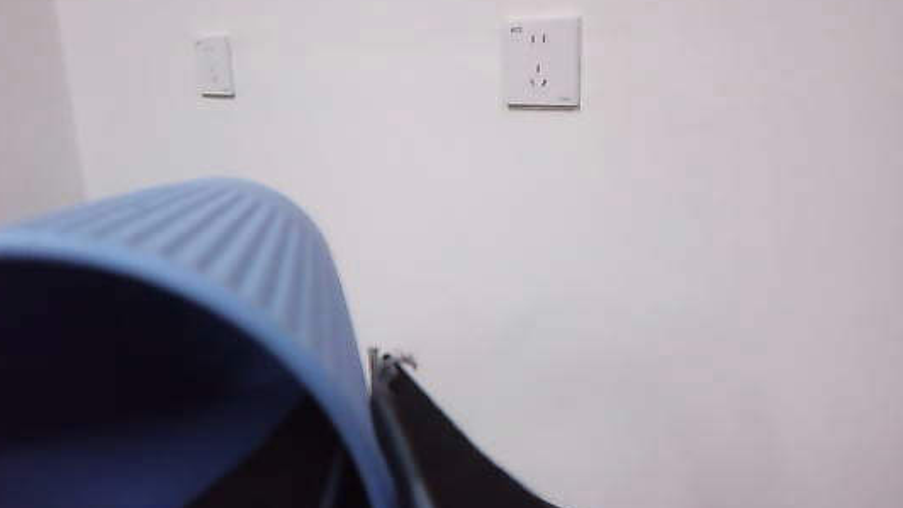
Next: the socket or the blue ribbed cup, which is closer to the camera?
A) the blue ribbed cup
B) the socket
A
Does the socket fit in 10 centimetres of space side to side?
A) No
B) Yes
B
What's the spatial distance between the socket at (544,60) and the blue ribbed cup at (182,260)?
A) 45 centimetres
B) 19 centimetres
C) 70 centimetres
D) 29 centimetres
C
